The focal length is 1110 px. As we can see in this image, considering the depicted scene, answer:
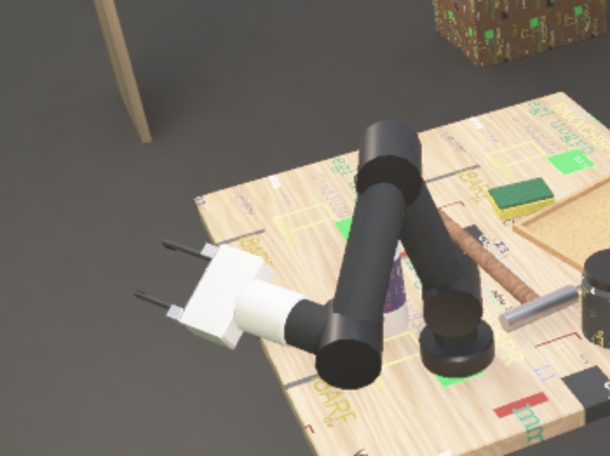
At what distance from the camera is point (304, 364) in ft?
4.752

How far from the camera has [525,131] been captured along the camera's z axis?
1.864 meters

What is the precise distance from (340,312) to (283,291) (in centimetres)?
8.5

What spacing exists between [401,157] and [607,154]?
67.2cm

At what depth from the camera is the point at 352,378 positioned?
120.0 centimetres

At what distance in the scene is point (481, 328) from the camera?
1.397 metres

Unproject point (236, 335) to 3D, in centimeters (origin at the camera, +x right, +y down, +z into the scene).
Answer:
(-7.9, 12.4, 129.0)

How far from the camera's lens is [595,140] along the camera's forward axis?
1806 millimetres

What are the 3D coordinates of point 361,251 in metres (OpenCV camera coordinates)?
(0.062, 0.026, 1.217)

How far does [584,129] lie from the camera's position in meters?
1.839

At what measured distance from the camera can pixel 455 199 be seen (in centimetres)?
172.2

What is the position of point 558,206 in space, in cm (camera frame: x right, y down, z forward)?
(38.0, -3.3, 164.7)

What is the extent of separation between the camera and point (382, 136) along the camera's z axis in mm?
1247

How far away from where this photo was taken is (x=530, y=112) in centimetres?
191.6
